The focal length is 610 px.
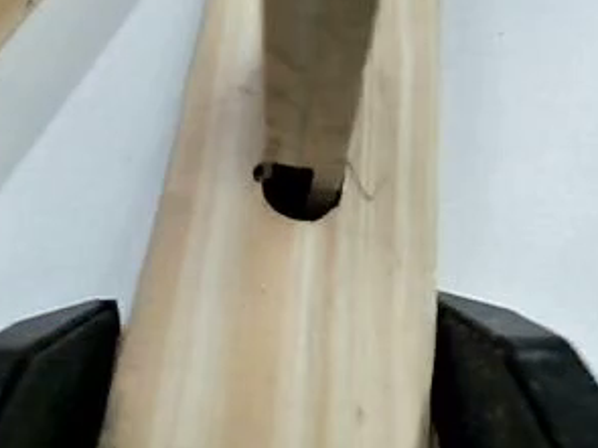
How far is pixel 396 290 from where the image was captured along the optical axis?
0.281ft

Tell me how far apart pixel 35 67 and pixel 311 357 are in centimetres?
10.4

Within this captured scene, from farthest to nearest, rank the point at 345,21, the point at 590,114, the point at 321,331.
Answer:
1. the point at 590,114
2. the point at 321,331
3. the point at 345,21

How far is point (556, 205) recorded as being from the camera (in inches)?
4.82

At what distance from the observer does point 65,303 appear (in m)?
0.112

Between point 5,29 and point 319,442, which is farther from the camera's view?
point 5,29

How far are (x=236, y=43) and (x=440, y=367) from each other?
0.062 metres

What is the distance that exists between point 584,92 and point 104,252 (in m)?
0.108

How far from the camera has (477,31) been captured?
147mm

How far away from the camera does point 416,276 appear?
3.45 inches

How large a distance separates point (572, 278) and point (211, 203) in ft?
0.228

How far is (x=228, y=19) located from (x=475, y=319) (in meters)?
0.065

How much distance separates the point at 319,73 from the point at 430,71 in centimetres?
5.0

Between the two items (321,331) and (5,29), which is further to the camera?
(5,29)

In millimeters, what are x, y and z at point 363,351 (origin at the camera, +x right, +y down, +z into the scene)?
(9, 17, 81)

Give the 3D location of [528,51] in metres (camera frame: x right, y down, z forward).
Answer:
(0.053, -0.040, 0.144)

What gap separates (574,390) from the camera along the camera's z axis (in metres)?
0.065

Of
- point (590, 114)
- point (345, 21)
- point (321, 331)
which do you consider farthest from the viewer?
point (590, 114)

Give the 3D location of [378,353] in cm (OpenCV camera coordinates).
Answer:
(1.0, 1.7, 8.1)

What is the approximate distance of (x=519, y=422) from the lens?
66 mm

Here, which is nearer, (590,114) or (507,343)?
(507,343)

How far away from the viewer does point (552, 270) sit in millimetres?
116

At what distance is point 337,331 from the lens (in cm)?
8.1
